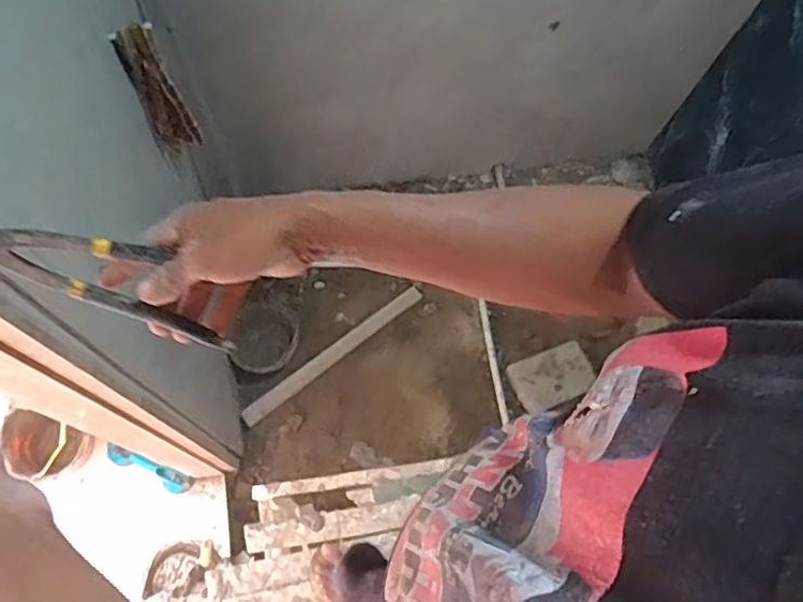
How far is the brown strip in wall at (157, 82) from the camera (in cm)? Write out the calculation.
Edge pixels: (124, 28), (184, 151)
True size ≈ 30.6 cm
Size in the image = √((184 - 124)² + (151 - 28)²) = 137 px
Focal length ≈ 650 px
Distance from the camera = focal length × true size / size in the image = 650 × 30.6 / 137 = 145.2 cm
